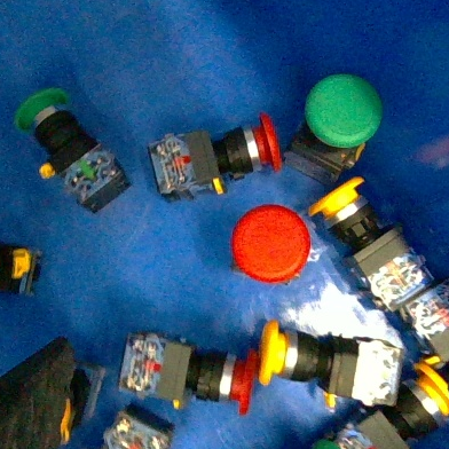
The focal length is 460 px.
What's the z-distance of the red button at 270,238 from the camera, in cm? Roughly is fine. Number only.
22
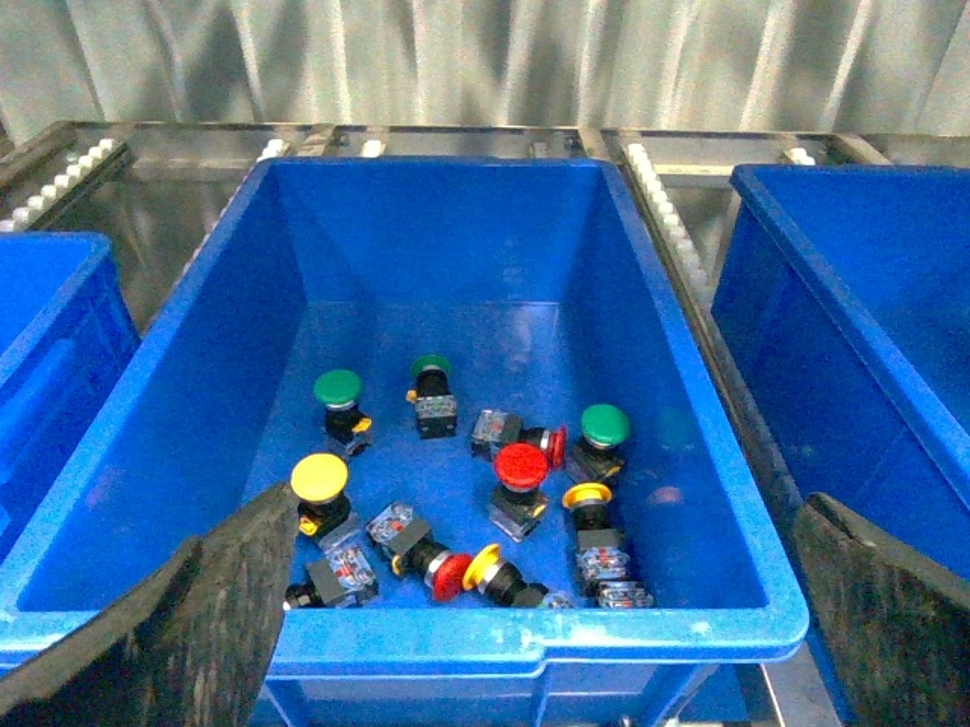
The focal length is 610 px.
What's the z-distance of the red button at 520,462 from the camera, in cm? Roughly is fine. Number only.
45
